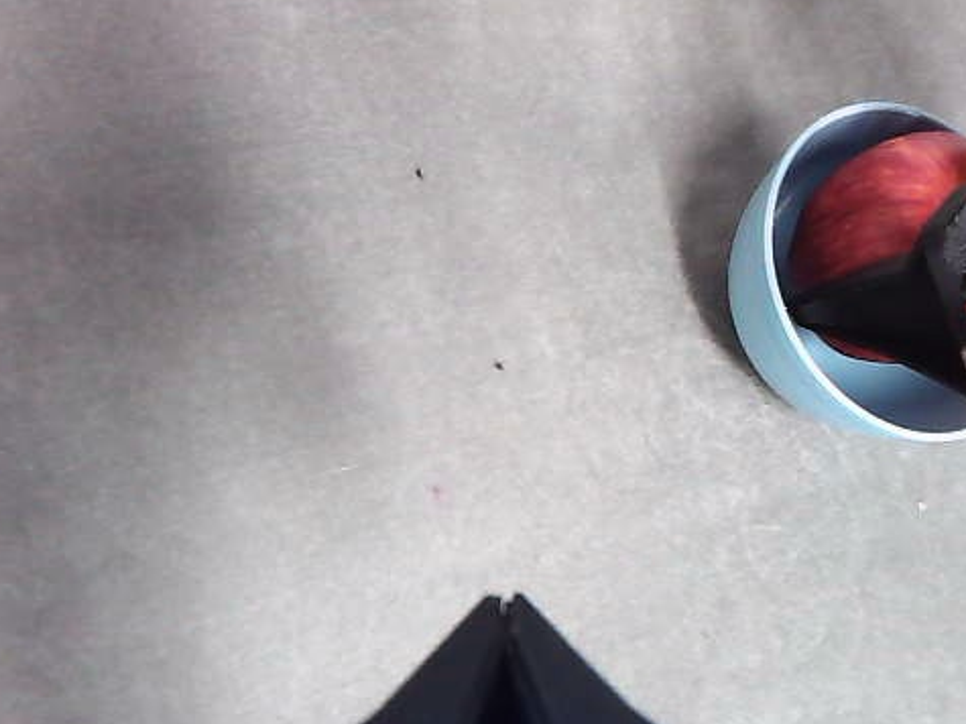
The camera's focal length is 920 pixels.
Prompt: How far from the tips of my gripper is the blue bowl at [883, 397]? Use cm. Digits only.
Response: 26.8

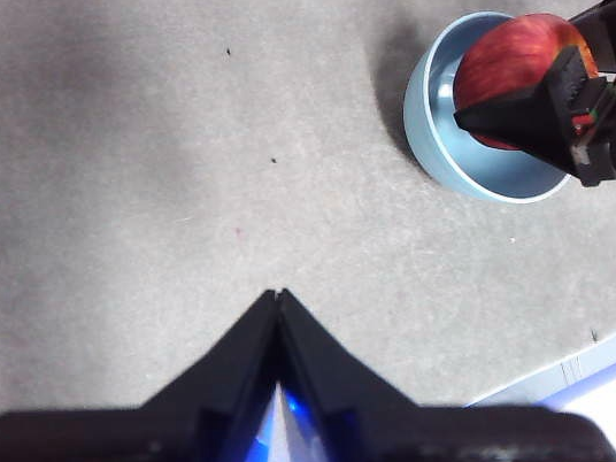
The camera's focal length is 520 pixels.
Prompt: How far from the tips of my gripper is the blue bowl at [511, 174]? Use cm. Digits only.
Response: 27.1

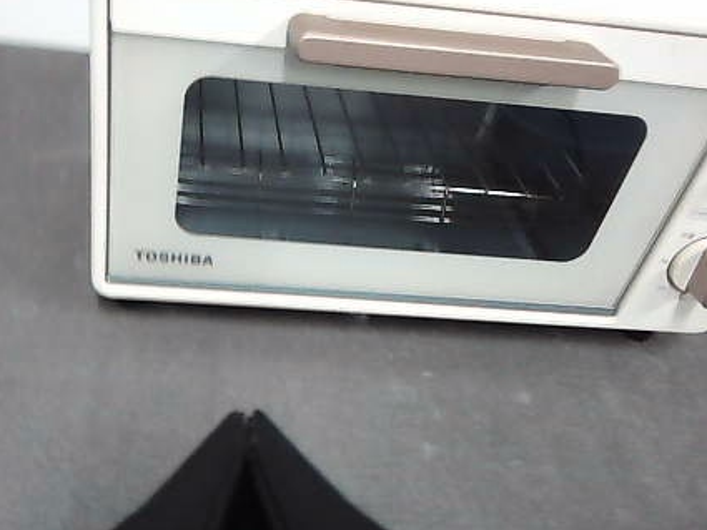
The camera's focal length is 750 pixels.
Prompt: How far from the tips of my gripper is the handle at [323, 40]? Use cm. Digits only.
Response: 21.5

